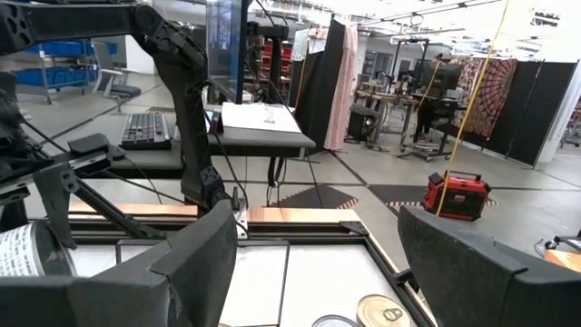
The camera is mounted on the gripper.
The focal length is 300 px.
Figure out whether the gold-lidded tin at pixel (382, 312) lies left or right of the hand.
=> From what I can see, right.
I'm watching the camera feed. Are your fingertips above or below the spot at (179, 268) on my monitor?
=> The fingertips appear above the spot at (179, 268) in the picture.
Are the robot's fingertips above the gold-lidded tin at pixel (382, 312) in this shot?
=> Yes.
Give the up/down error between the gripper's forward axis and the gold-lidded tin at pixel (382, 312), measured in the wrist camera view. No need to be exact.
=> Offset is 33 centimetres down.
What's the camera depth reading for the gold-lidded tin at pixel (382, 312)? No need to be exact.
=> Depth: 47 centimetres.
